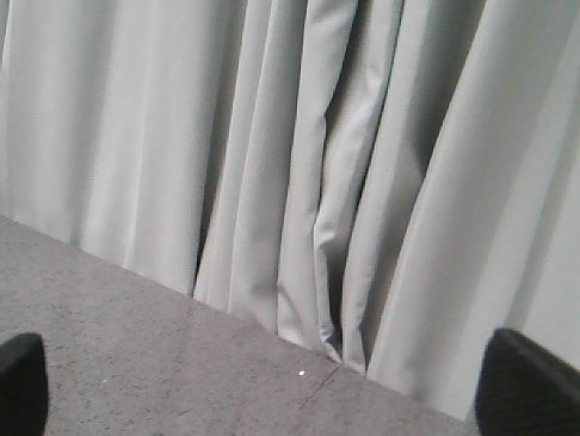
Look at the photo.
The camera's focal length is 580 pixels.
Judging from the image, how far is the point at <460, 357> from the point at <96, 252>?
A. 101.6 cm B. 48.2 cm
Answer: B. 48.2 cm
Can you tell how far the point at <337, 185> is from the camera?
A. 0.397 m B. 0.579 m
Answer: B. 0.579 m
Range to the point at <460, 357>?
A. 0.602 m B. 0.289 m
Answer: A. 0.602 m
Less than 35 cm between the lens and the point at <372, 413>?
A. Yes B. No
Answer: B. No
